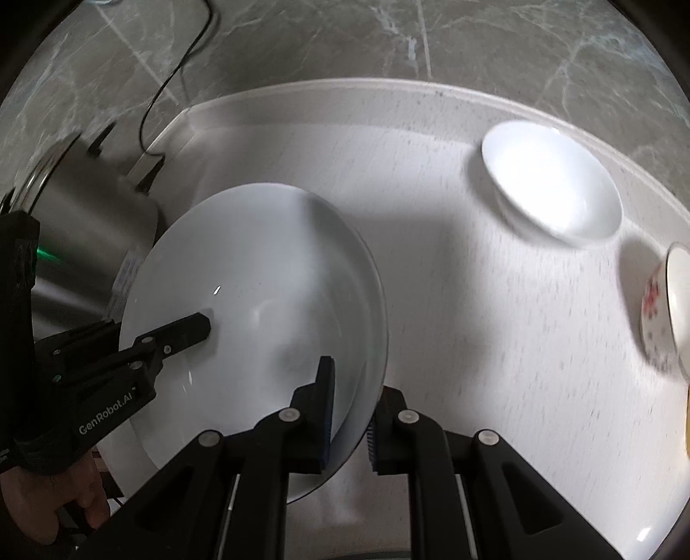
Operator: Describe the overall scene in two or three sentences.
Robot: Black grippers reach over a pale, speckled surface with a raised rim, around a large white dish. A smaller white bowl and a floral-patterned piece of crockery sit to the right, and a silver metal container stands at the left. Grey marble-look tiling and a dark cable are visible beyond the rim.
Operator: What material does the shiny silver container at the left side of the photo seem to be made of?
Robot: Metal, likely stainless steel
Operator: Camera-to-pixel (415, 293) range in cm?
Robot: Around 19.3 cm
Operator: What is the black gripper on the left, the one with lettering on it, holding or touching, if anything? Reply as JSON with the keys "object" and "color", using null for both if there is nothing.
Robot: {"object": "large bowl", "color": "white"}
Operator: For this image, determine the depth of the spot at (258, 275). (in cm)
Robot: Around 15.6 cm
